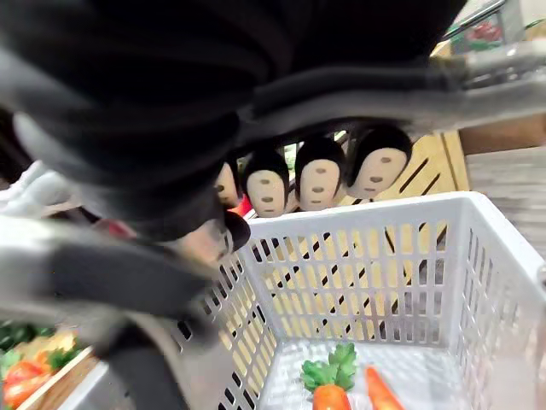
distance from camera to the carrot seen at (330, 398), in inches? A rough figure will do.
The carrot seen at (330, 398) lies at roughly 12 in from the camera.
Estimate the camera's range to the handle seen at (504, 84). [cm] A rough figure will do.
The range from the camera to the handle seen at (504, 84) is 7 cm.
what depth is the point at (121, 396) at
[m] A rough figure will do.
From the lens, the point at (121, 396) is about 0.19 m away.
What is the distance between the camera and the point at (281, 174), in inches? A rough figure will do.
In camera coordinates, the point at (281, 174) has a depth of 3 in.
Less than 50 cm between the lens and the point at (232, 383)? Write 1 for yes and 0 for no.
1
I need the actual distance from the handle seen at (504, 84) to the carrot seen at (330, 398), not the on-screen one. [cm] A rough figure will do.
The real-world distance between the handle seen at (504, 84) and the carrot seen at (330, 398) is approximately 33 cm.
